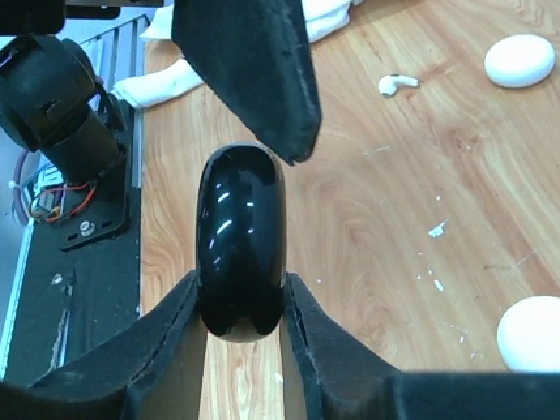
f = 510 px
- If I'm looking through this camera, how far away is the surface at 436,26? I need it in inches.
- Approximately 19 in.
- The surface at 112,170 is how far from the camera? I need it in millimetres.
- Depth: 491 mm.
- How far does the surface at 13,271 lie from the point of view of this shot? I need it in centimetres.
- It's about 46 cm away.
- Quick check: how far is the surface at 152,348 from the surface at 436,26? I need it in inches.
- 19 in or so.
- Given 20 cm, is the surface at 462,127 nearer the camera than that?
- nope
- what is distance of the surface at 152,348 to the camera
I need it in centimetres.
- 9 cm, roughly.
